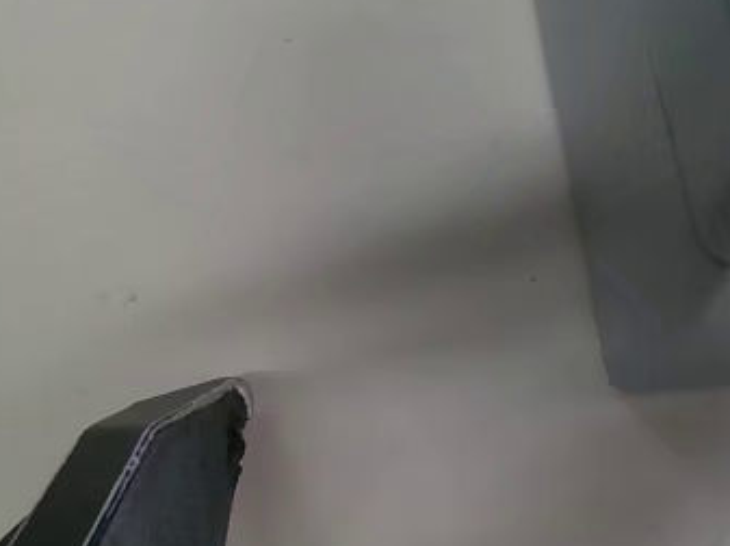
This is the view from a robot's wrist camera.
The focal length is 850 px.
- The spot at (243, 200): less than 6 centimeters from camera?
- no
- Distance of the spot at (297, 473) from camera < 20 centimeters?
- yes
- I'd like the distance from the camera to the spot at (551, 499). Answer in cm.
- approx. 10.1 centimeters
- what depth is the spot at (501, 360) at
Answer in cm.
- approx. 11.0 centimeters
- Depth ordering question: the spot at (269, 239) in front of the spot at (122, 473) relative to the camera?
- no
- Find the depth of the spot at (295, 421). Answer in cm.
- approx. 10.9 centimeters
